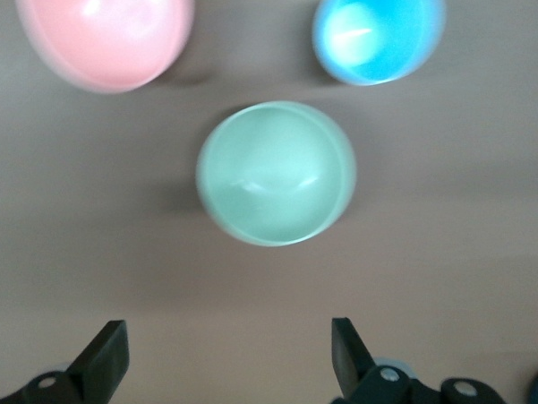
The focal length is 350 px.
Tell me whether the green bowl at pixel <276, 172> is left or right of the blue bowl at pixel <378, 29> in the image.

left

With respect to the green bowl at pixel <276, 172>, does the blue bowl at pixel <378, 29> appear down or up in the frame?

up

